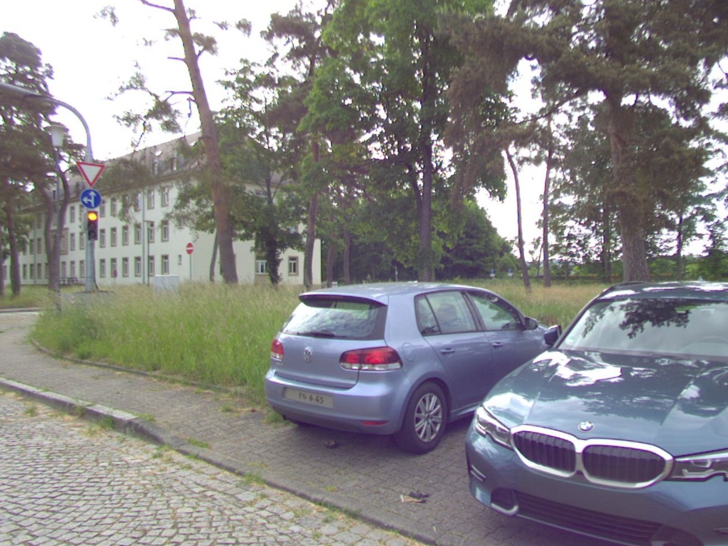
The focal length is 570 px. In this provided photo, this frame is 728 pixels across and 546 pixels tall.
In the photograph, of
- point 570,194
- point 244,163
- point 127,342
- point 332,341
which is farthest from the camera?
point 570,194

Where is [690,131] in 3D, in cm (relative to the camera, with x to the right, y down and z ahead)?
(516, -219, 866)

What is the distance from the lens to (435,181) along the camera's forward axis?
26255 mm

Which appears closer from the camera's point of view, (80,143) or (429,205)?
(429,205)

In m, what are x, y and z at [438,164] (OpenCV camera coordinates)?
(3.45, -4.89, 26.06)

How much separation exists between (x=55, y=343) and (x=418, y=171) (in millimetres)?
18227

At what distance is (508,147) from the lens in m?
8.17

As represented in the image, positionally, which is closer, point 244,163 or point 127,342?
point 127,342

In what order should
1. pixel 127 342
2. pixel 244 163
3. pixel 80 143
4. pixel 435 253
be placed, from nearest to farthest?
1. pixel 127 342
2. pixel 435 253
3. pixel 244 163
4. pixel 80 143

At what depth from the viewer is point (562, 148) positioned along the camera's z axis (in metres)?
8.34

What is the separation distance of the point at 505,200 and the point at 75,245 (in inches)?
2690

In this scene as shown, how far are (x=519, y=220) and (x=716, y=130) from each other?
2840cm

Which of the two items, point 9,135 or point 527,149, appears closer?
point 527,149

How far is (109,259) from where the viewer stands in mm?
69138

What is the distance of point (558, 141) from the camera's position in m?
8.35

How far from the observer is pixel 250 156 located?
106 feet

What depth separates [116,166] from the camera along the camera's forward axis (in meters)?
21.8

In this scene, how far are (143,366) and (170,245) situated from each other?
5329cm

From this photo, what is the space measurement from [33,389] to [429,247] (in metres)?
17.7

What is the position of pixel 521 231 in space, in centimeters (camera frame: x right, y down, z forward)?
(1068, -277, 3800)

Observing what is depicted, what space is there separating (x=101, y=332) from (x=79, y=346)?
518mm

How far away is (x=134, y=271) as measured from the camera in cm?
6506

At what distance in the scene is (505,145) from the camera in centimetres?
822
